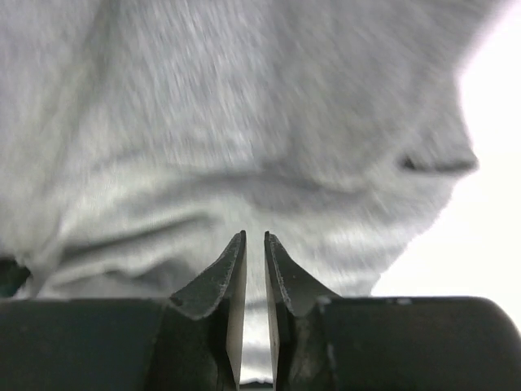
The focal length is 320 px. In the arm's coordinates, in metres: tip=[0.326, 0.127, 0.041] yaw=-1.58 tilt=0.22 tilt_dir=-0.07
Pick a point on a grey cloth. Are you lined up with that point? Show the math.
Grey cloth: pixel (168, 126)
Going straight down, the gripper lands at: (254, 206)
Error right in the image ≈ -0.037 m
Error up in the image ≈ 0.047 m
Image right, in the arm's axes = (cos(yaw), sin(yaw)) = (cos(-1.58), sin(-1.58)) = (-0.009, -1.000)
Image up, in the arm's axes = (-sin(yaw), cos(yaw)) = (1.000, -0.009)
Move = error right * image right + error up * image up = -0.037 * (-0.009, -1.000) + 0.047 * (1.000, -0.009) = (0.047, 0.037) m
Target = tip + move = (0.326, 0.127) + (0.047, 0.037) = (0.373, 0.164) m
Distance to move = sqrt(0.047^2 + 0.037^2) = 0.060 m
Lined up (within 0.02 m)? 0.060 >= 0.02, so no
